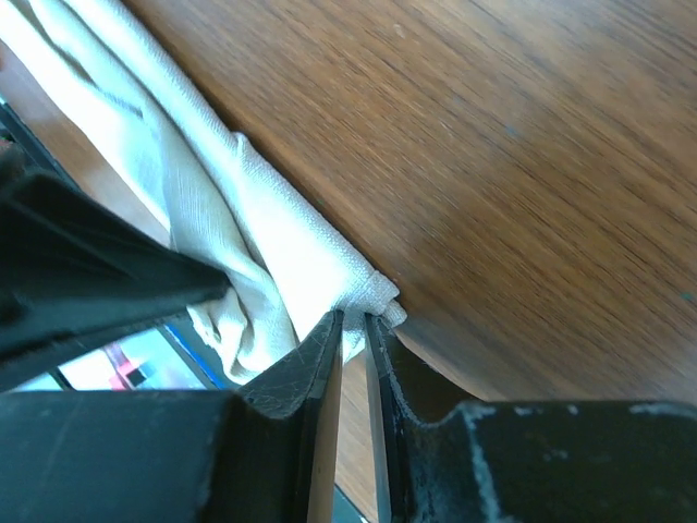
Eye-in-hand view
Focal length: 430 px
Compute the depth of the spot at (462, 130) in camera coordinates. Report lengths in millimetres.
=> 93 millimetres.
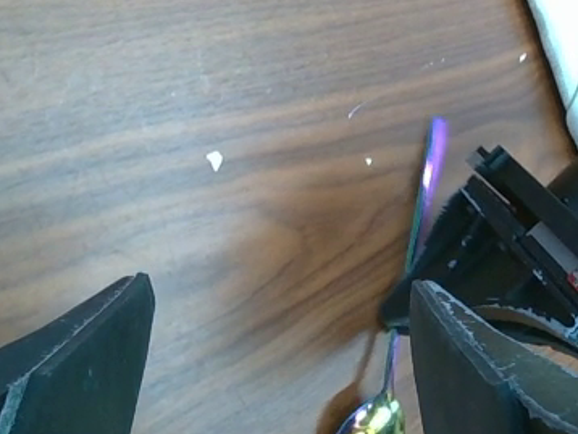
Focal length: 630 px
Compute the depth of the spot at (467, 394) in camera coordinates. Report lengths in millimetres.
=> 98 millimetres.
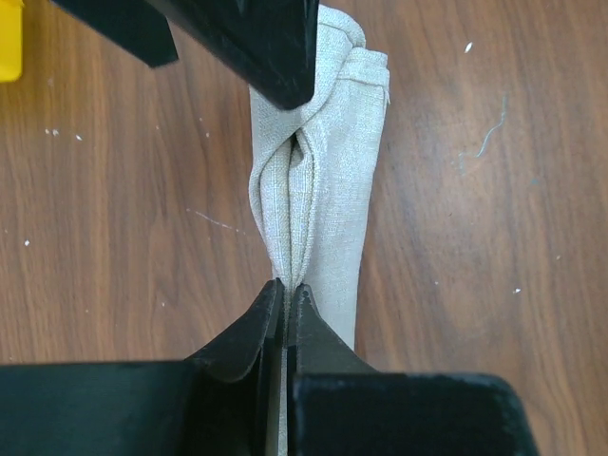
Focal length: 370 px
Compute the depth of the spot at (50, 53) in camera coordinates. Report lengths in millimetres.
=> 268 millimetres.
